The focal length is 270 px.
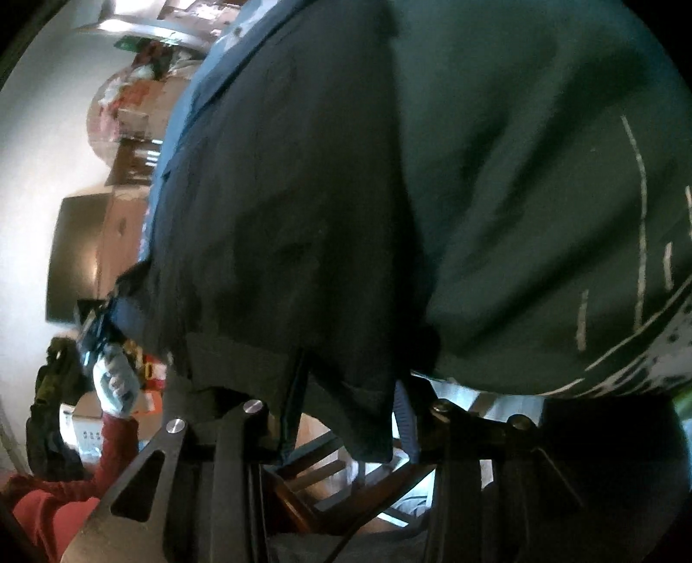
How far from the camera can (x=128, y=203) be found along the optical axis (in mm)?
1171

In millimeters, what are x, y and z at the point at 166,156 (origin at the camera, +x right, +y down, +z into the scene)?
(-572, -410, 641)

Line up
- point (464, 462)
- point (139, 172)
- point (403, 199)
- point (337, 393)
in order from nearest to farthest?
point (464, 462), point (403, 199), point (337, 393), point (139, 172)

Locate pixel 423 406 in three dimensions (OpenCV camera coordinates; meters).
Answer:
(0.028, 0.044, 0.086)

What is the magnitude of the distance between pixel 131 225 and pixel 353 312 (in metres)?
1.707

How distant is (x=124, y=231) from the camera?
1153 millimetres

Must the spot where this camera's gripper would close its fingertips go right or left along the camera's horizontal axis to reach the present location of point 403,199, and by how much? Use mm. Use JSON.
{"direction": "right", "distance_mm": 20}

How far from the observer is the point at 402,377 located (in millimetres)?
104

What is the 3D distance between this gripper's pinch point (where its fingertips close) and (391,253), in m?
0.061

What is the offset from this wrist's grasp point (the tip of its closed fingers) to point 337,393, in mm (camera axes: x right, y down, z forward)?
(-4, 12, -16)

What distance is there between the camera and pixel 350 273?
0.349 feet

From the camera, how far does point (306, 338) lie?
12.1cm

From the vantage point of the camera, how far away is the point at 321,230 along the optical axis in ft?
0.363

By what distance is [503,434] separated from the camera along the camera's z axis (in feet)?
0.205

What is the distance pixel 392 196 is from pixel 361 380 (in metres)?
0.075

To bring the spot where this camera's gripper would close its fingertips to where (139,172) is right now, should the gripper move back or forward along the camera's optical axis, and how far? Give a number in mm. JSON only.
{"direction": "forward", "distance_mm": 1272}

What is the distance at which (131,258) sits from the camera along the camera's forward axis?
117.5 cm

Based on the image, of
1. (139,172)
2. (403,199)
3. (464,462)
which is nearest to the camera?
(464,462)

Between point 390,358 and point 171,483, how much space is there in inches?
3.52

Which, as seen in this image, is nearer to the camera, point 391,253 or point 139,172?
point 391,253

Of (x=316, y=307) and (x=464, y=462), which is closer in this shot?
(x=464, y=462)

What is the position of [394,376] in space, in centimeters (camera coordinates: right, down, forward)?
(2.0, 3.7, 10.3)

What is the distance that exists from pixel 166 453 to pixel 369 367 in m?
0.083

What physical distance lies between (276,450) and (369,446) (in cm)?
5.4

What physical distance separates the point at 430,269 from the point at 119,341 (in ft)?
1.032

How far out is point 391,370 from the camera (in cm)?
10.3

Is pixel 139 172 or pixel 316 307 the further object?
pixel 139 172
